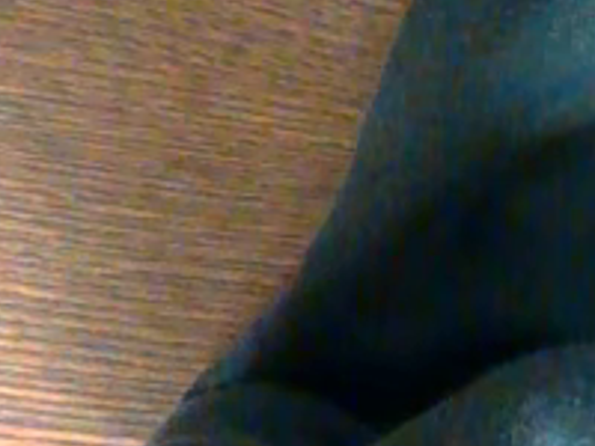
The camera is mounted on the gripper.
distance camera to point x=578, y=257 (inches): 6.8
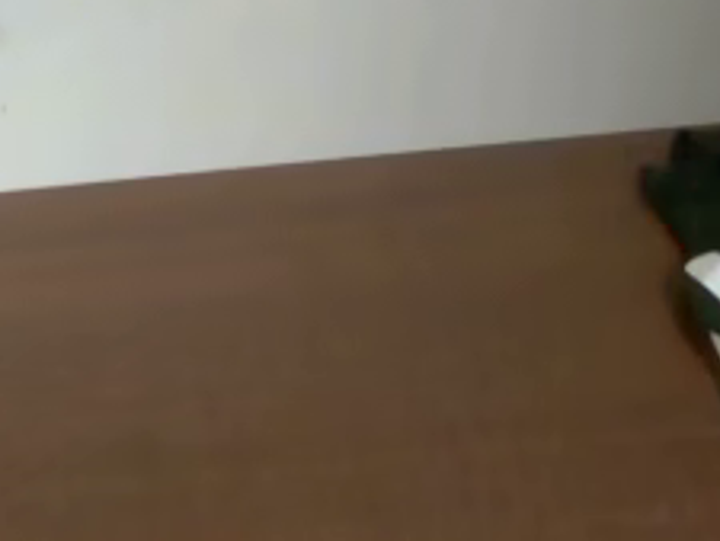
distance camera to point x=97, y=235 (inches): 21.7
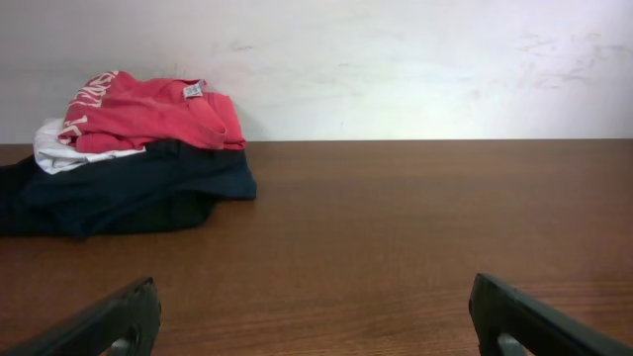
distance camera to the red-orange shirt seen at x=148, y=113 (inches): 15.6
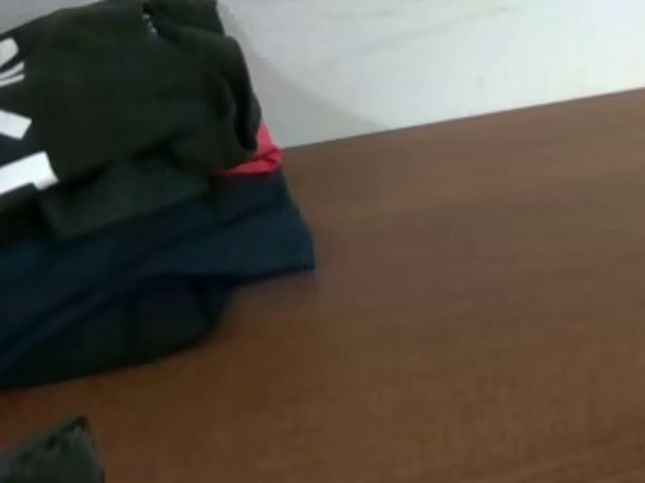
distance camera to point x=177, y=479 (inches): 13.1
